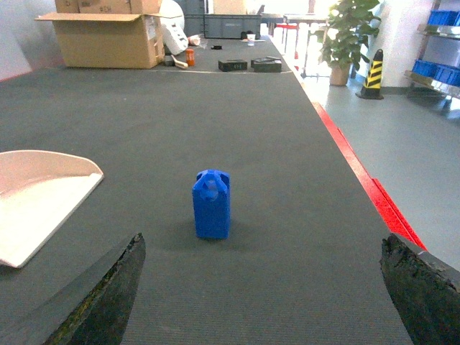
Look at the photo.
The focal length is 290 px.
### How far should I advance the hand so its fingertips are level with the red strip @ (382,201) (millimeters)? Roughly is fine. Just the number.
320

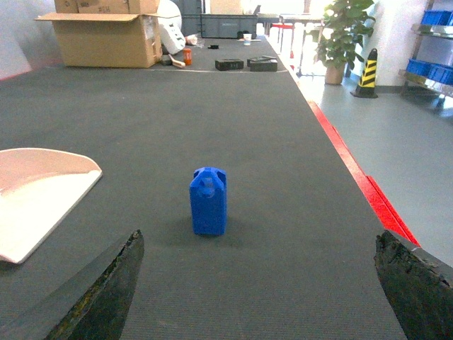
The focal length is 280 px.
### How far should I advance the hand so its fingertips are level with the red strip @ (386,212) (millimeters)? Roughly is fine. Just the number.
283

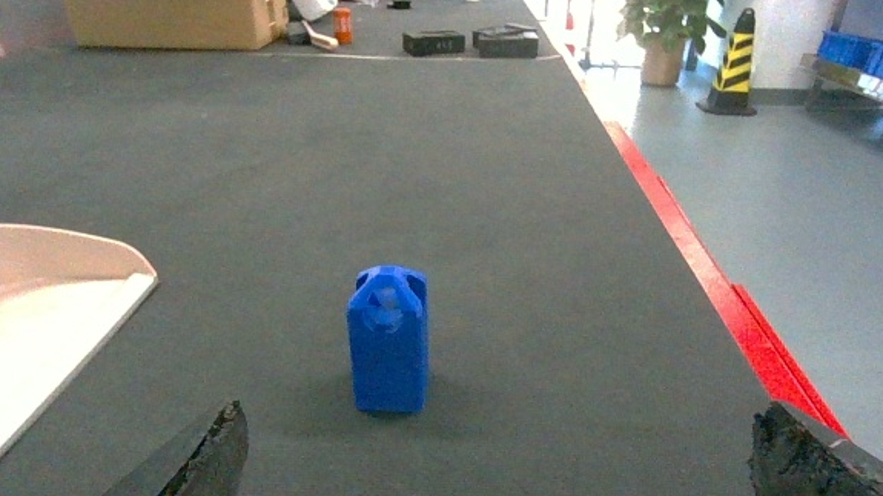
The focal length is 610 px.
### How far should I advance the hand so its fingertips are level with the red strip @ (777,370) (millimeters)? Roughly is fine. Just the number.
275

